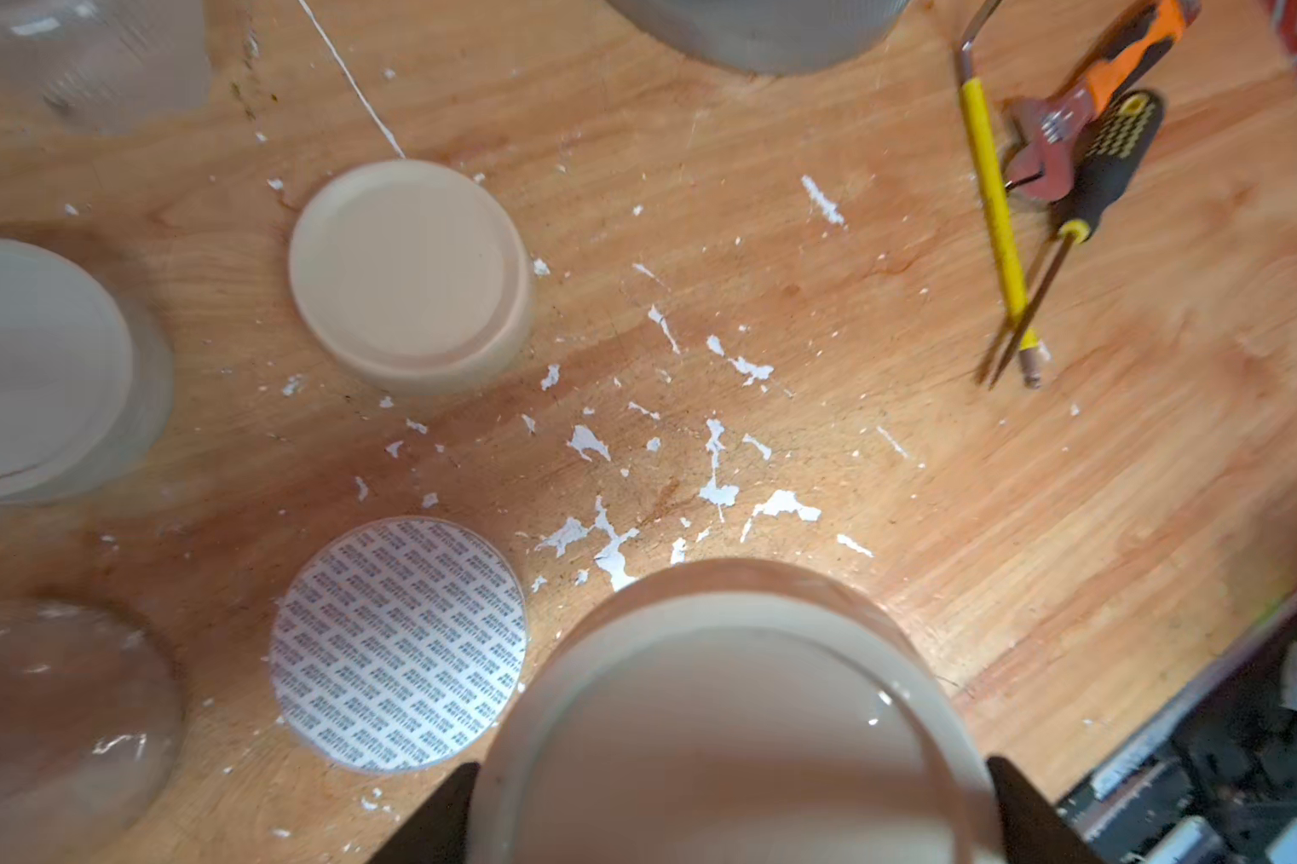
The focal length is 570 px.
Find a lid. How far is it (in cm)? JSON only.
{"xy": [409, 271], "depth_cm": 21.5}
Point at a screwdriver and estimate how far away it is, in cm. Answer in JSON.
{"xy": [1131, 122], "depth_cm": 31.2}
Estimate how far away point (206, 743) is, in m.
0.197
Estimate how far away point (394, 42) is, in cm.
24.2
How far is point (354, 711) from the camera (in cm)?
20.2
